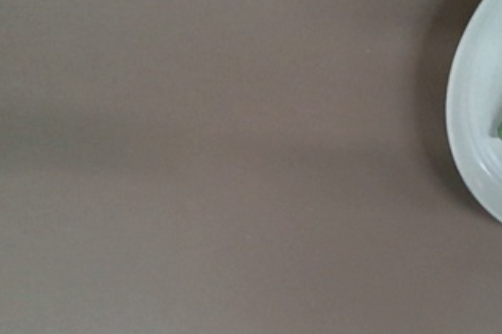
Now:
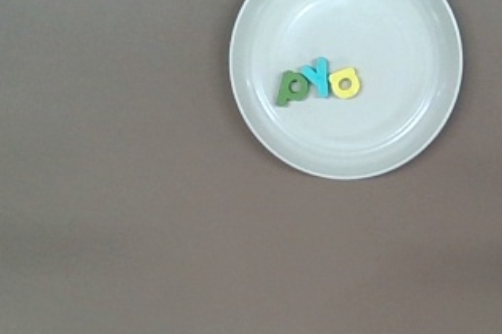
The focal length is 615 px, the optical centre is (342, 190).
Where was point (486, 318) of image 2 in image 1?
out of view
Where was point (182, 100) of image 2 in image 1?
[350, 120]
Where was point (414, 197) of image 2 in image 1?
out of view
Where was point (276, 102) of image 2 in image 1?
[496, 132]
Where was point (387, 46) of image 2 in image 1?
out of view
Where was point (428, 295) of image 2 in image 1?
out of view
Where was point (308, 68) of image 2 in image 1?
out of view
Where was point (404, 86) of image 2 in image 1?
out of view
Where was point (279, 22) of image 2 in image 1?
out of view
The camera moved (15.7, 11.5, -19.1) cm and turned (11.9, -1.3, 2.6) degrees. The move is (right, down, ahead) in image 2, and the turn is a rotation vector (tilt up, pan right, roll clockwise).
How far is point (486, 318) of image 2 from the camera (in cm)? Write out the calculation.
Match in image 1: out of view, so can't triangulate
Estimated depth ~ 61.3 cm
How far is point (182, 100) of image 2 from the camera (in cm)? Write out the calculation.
Match in image 1: (350, 120)
Lens distortion: small
With the camera's turn undone = (350, 120) rotated by (-11.9, 1.3, -2.6) degrees = (364, 248)
Shift in x = 364 - 182 = 182 px
Pixels from centre = 364 - 342 = 22 px
Depth = (focal length * move right - pixels from centre * move ahead) / shift = (615 * 15.7 - 22 * (-19.1)) / 182 = (9655.5 - (-420.2)) / 182 = 10075.7 / 182 = 55.4 cm
